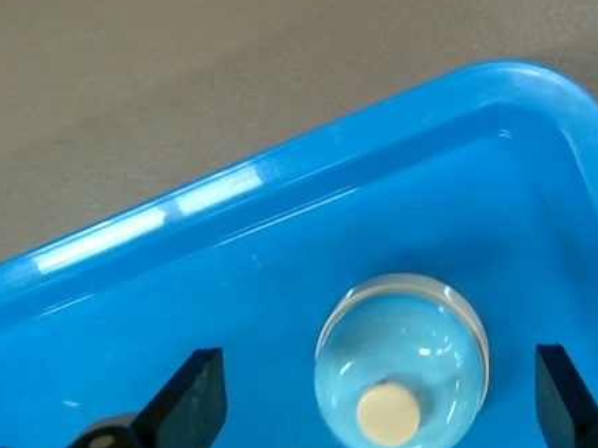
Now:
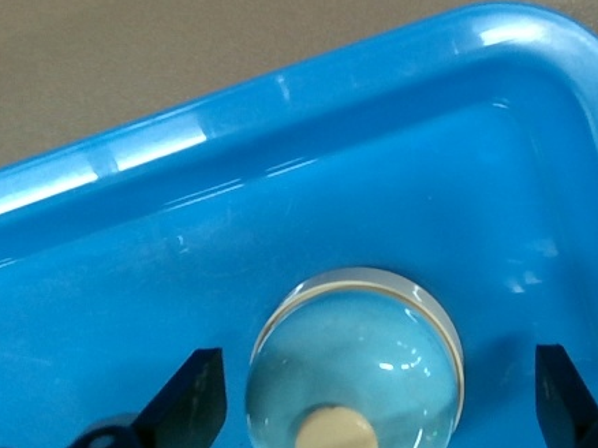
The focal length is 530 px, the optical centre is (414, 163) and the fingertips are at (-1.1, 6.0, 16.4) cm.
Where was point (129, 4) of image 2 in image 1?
[202, 71]
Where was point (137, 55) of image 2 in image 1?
[211, 111]
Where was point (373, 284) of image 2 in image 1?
[410, 286]
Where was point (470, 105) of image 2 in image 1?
[479, 138]
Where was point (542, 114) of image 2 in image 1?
[539, 142]
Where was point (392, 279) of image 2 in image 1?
[426, 281]
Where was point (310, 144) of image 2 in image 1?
[352, 177]
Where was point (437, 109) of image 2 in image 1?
[454, 142]
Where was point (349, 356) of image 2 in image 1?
[394, 345]
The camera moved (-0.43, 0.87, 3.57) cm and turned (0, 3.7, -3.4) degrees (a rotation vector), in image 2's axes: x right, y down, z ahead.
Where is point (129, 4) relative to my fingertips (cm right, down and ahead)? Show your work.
In image 1: (202, 71)
Lens distortion: small
Corrected for the turn = (202, 71) rotated by (0, -3.7, 3.4) degrees = (167, 55)
Shift in y = 55 - 4 = 51 px
Pixels from centre = 55 - 163 = -108 px
Depth = (focal length × move down - pixels from centre × move ahead) / shift = (530 × 0.87 - (-108) × 3.57) / 51 = (461.1 - (-385.56)) / 51 = 846.66 / 51 = 16.6 cm
Right of the camera = (x - centre x) × depth / focal length = (129 - 414) × 16.6 / 530 = -8.9 cm
Down from the camera = (y - centre y) × depth / focal length = (4 - 163) × 16.6 / 530 = -5.0 cm
Offset = (right, down, depth) - fingertips = (-8.9, -5.0, 16.6) - (-1.1, 6.0, 16.4) = (-7.8, -11.0, 0.2) cm
Between the fingers? no
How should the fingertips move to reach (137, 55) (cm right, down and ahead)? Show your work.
In image 1: (211, 111)
Lens distortion: small
Corrected for the turn = (211, 111) rotated by (0, -3.7, 3.4) degrees = (174, 96)
Shift in y = 96 - 55 = 41 px
Pixels from centre = 96 - 163 = -67 px
Depth = (focal length × move down - pixels from centre × move ahead) / shift = (530 × 0.87 - (-67) × 3.57) / 41 = (461.1 - (-239.19)) / 41 = 700.29 / 41 = 17.1 cm
Right of the camera = (x - centre x) × depth / focal length = (137 - 414) × 17.1 / 530 = -8.9 cm
Down from the camera = (y - centre y) × depth / focal length = (55 - 163) × 17.1 / 530 = -3.5 cm
Offset = (right, down, depth) - fingertips = (-8.9, -3.5, 17.1) - (-1.1, 6.0, 16.4) = (-7.8, -9.5, 0.7) cm
Between the fingers? no
